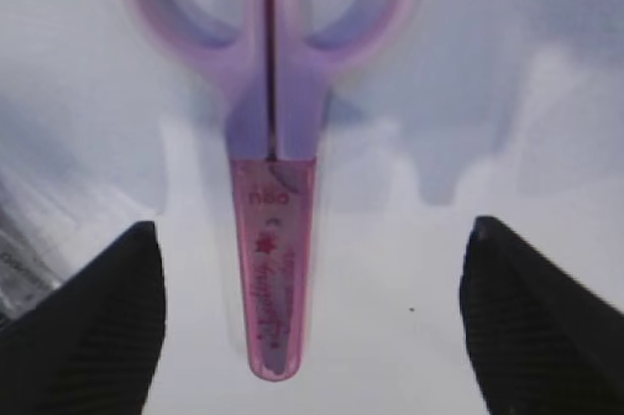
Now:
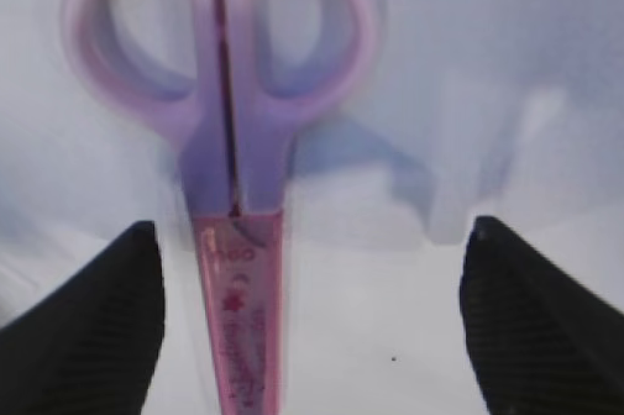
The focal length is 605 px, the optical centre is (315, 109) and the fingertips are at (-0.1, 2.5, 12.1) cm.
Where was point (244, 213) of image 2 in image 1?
[280, 158]
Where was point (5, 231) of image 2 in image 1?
[51, 168]
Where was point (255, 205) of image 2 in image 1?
[290, 152]
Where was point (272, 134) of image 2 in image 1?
[310, 84]
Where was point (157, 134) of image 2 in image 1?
[202, 78]
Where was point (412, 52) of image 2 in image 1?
[446, 10]
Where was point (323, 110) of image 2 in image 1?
[358, 64]
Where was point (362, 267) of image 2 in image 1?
[385, 220]
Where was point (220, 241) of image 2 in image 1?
[256, 184]
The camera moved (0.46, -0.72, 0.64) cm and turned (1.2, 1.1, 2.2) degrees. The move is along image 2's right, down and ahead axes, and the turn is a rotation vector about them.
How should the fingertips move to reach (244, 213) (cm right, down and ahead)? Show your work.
Same point in image 1: (280, 158)
Lens distortion: small
Without the rotation = (280, 158) rotated by (-1.2, -1.1, -2.2) degrees = (270, 172)
Shift in y = 172 - 213 = -41 px
Pixels from centre = 172 - 109 = 63 px
Depth = (focal length × move down - pixels from centre × move ahead) / shift = (605 × (-0.72) - 63 × 0.64) / (-41) = (-435.6 - 40.32) / (-41) = -475.92 / (-41) = 11.6 cm
Right of the camera = (x - centre x) × depth / focal length = (244 - 315) × 11.6 / 605 = -1.4 cm
Down from the camera = (y - centre y) × depth / focal length = (213 - 109) × 11.6 / 605 = 2.0 cm
From the fingertips = (right, down, depth) - fingertips = (-1.4, 2.0, 11.6) - (-0.1, 2.5, 12.1) = (-1.3, -0.5, -0.5) cm
Between the fingers? yes
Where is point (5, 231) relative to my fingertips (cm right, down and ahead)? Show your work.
Same point in image 1: (51, 168)
Lens distortion: small
Without the rotation = (51, 168) rotated by (-1.2, -1.1, -2.2) degrees = (39, 192)
Shift in y = 192 - 231 = -39 px
Pixels from centre = 192 - 109 = 83 px
Depth = (focal length × move down - pixels from centre × move ahead) / shift = (605 × (-0.72) - 83 × 0.64) / (-39) = (-435.6 - 53.12) / (-39) = -488.72 / (-39) = 12.5 cm
Right of the camera = (x - centre x) × depth / focal length = (5 - 315) × 12.5 / 605 = -6.4 cm
Down from the camera = (y - centre y) × depth / focal length = (231 - 109) × 12.5 / 605 = 2.5 cm
From the fingertips = (right, down, depth) - fingertips = (-6.4, 2.5, 12.5) - (-0.1, 2.5, 12.1) = (-6.3, 0.0, 0.4) cm
Between the fingers? no
